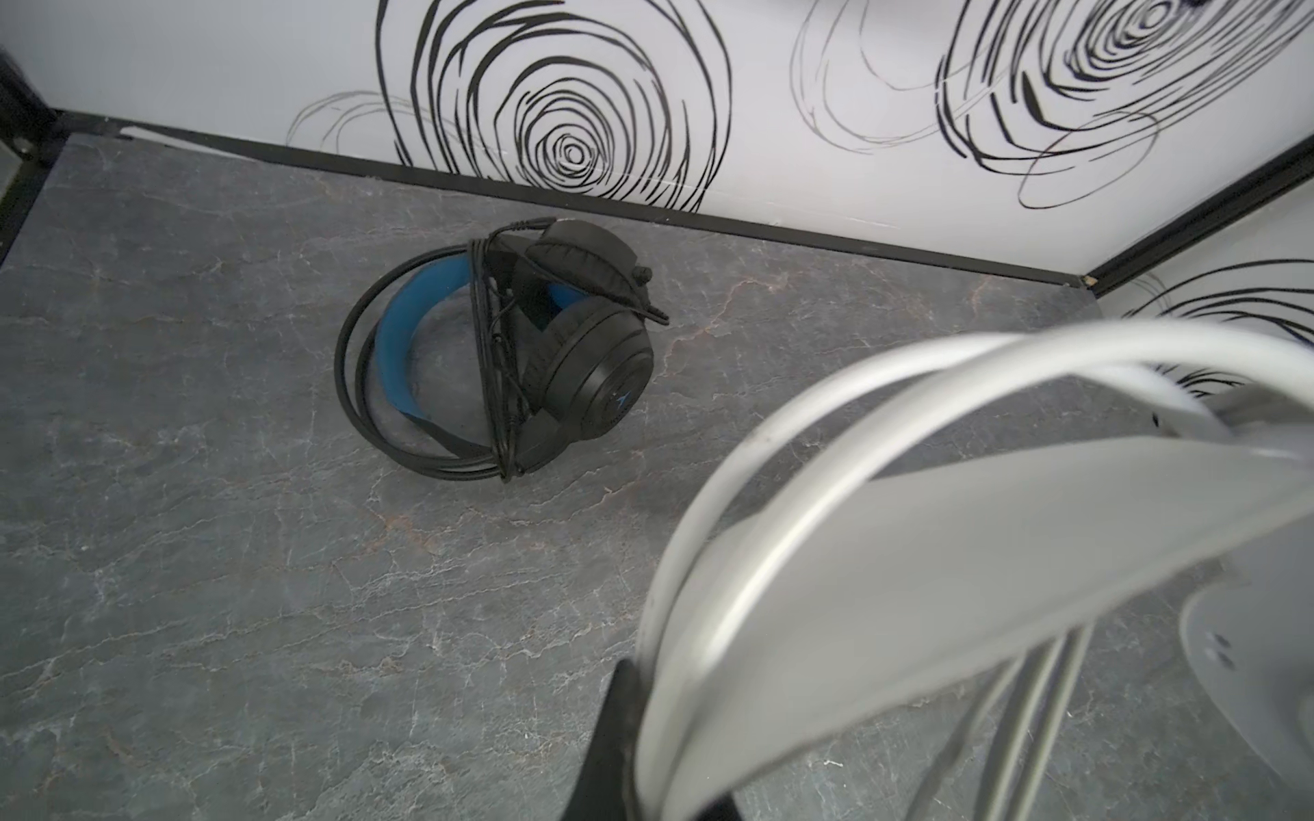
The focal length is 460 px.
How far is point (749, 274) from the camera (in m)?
0.482
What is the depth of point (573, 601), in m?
0.328
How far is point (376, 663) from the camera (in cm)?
28.6
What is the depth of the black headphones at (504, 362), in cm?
34.5
